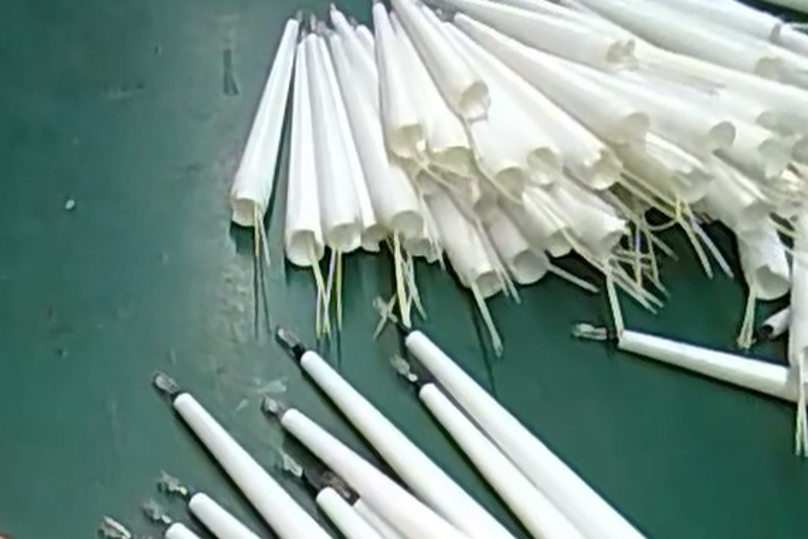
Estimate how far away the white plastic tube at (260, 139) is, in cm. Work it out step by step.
Edges: (294, 19), (242, 228)
True span ≈ 7.1 cm
Span in pixels = √((294 - 242)² + (228 - 19)²) = 215 px
Focal length ≈ 1030 px
Distance = focal length × true span / span in pixels = 1030 × 7.1 / 215 = 34.0 cm
